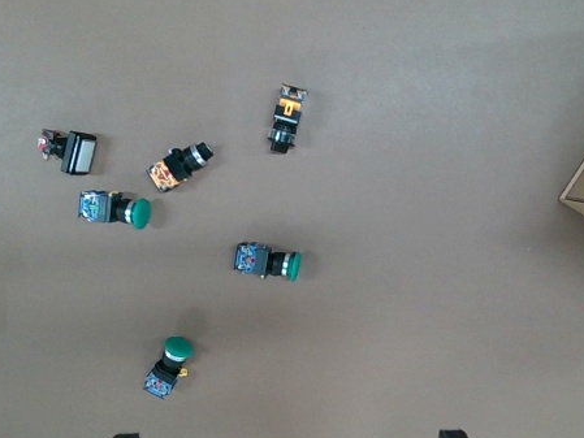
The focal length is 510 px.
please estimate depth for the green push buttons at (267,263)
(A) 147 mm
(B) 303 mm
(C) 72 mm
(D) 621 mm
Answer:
(D) 621 mm
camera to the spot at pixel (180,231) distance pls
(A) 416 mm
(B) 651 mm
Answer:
(B) 651 mm
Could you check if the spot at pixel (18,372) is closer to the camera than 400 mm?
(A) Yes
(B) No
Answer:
(B) No
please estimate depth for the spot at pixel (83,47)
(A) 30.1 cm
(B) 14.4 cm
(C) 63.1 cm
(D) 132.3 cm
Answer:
(C) 63.1 cm
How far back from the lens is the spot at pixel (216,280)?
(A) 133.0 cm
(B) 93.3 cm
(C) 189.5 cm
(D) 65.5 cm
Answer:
(D) 65.5 cm
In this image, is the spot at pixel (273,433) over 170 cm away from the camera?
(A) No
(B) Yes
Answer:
(A) No
